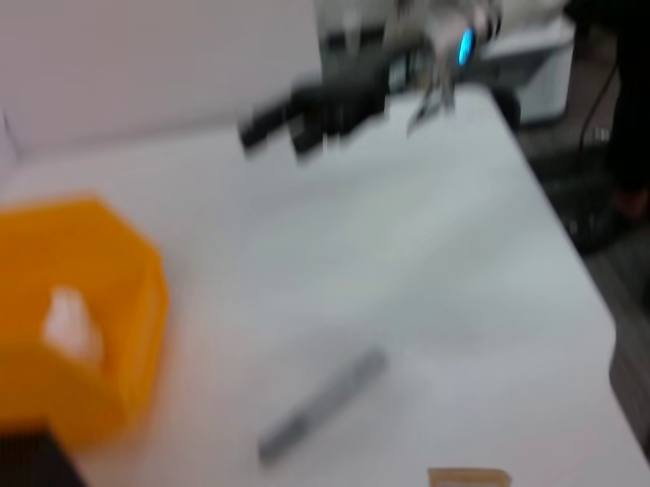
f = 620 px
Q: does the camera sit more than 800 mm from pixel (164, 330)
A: no
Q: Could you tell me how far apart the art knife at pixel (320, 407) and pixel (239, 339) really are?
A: approximately 98 mm
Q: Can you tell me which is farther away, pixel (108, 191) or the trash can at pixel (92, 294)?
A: pixel (108, 191)
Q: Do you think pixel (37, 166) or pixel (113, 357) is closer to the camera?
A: pixel (113, 357)
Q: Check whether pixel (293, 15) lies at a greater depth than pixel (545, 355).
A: yes
